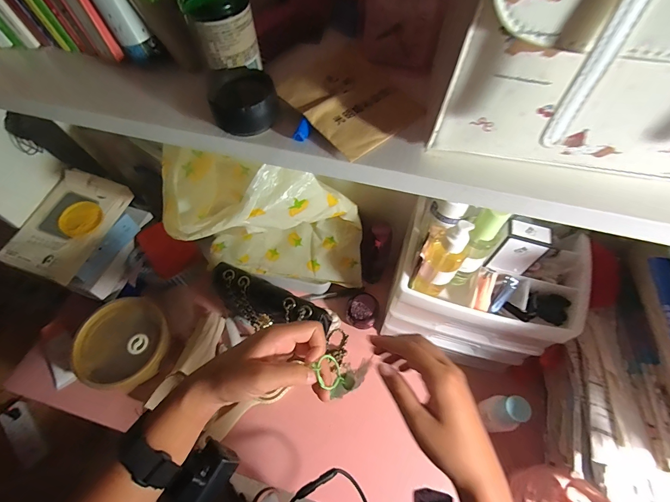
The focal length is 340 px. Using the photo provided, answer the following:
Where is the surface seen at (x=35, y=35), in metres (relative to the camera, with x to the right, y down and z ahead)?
(-0.258, -0.186, 0.281)

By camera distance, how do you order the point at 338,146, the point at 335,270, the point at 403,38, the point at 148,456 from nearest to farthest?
the point at 338,146, the point at 403,38, the point at 148,456, the point at 335,270

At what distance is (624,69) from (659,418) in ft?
1.425

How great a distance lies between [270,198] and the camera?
34.3 cm

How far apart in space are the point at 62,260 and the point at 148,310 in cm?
16.6

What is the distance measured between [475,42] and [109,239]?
2.133 feet

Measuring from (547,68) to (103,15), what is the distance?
11.74 inches

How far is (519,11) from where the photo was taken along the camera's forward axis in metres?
0.137

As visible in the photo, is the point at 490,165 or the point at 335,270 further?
the point at 335,270

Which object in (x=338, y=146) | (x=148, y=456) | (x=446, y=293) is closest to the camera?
(x=338, y=146)

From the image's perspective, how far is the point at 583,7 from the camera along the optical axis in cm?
13.3

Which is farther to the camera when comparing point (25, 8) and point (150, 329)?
point (150, 329)

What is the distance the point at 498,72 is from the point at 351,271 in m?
0.469

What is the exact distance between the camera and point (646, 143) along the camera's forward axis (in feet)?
0.597

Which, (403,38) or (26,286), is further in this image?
(26,286)

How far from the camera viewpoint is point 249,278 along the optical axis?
0.558 meters

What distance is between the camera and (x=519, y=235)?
0.407 metres

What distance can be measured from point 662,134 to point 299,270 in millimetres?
524

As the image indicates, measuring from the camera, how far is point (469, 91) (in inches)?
7.08

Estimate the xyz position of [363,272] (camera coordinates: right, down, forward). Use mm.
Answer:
(56, 42, 670)

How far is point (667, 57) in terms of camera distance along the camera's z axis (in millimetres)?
140

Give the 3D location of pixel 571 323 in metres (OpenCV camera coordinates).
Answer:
(0.304, 0.093, 0.442)

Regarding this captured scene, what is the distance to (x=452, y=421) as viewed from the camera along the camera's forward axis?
0.887 ft
